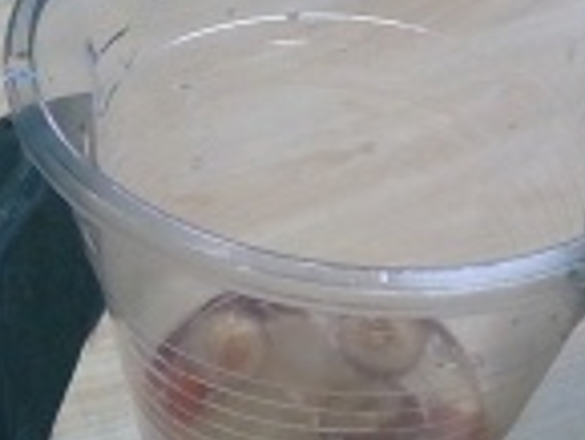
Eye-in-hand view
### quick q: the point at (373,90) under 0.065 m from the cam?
no

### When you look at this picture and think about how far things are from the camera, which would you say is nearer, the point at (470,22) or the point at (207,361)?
Should be the point at (207,361).

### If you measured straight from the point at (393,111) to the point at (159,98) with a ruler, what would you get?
I'd say 0.037 m.

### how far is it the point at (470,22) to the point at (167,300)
Around 0.065 m, point to point.

